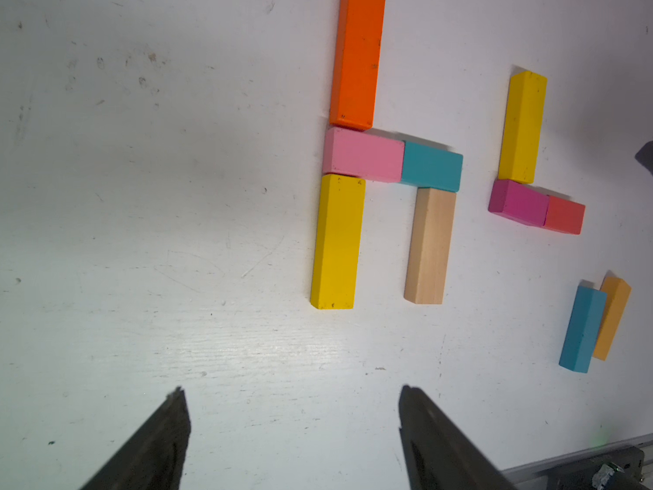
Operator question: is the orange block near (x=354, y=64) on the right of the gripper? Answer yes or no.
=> Yes
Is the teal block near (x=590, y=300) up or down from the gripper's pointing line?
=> Down
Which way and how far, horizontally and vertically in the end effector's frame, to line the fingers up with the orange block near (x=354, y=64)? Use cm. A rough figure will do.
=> Right by 4 centimetres; up by 10 centimetres
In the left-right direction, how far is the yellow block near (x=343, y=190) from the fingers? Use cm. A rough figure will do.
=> Right by 3 centimetres
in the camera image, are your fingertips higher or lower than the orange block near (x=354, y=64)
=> Lower
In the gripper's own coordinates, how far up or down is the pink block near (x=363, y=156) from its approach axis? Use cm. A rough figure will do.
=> Up by 4 centimetres
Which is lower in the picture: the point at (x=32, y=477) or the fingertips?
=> The point at (x=32, y=477)
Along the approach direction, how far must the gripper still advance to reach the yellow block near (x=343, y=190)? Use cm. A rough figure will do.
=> 13 centimetres
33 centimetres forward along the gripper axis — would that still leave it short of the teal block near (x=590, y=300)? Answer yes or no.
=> No
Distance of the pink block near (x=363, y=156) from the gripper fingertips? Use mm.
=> 157 millimetres
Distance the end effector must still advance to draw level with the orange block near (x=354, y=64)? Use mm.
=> 164 millimetres
